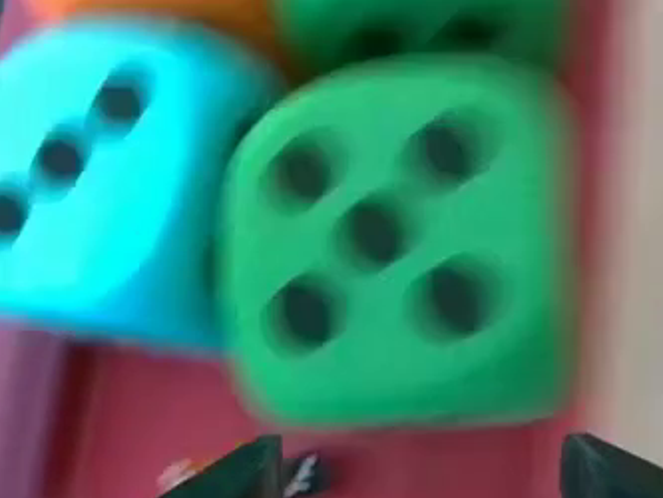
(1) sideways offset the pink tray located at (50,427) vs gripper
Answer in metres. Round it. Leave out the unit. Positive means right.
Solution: -0.12
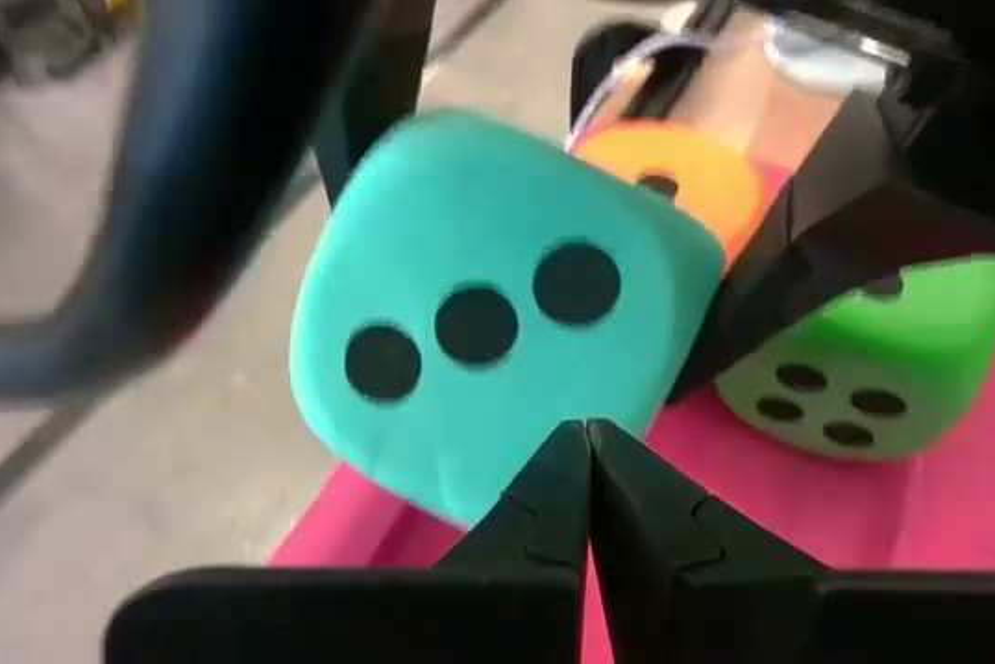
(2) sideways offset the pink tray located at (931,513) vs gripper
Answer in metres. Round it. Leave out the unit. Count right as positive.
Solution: 0.14
